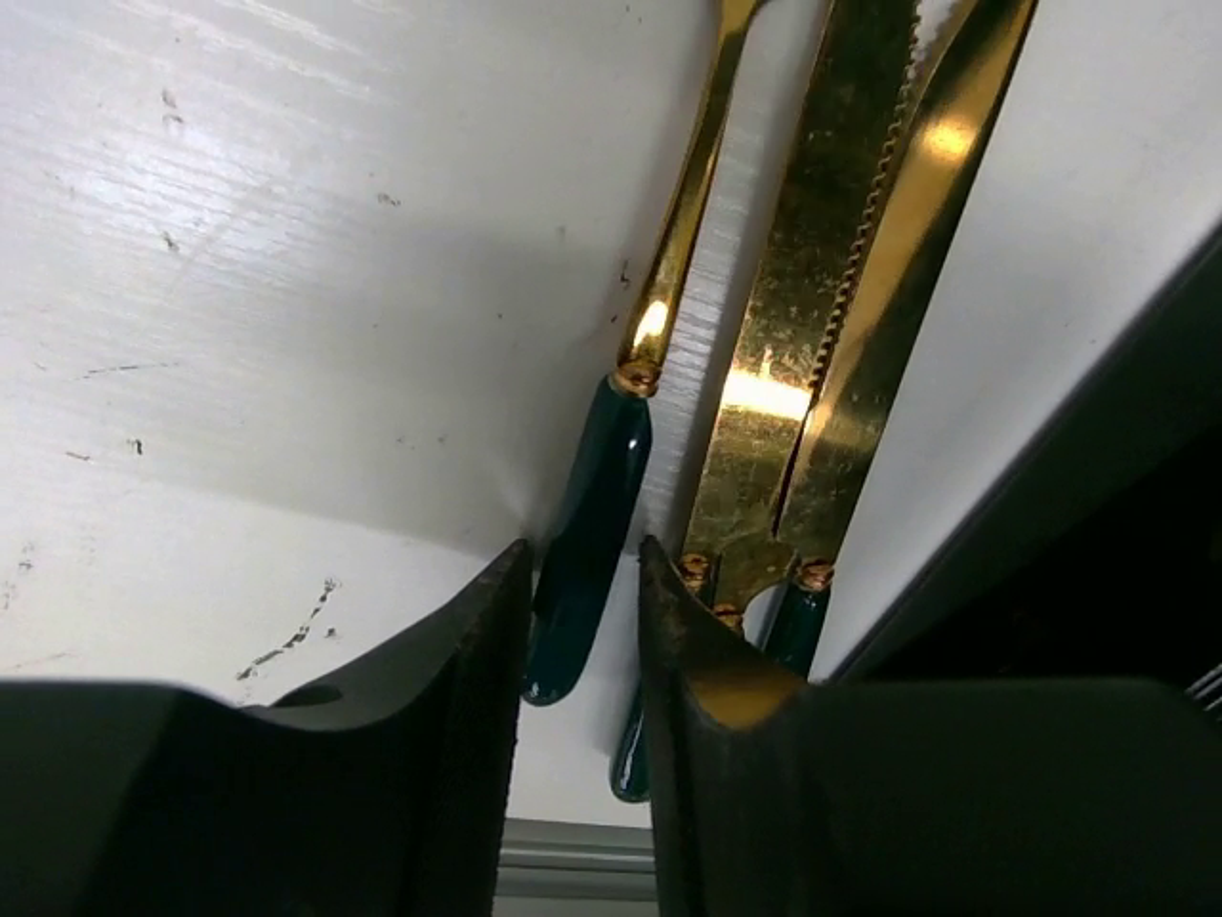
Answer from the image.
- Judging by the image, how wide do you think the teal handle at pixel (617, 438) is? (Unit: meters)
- 0.013m
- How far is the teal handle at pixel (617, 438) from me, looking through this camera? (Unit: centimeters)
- 12.7cm
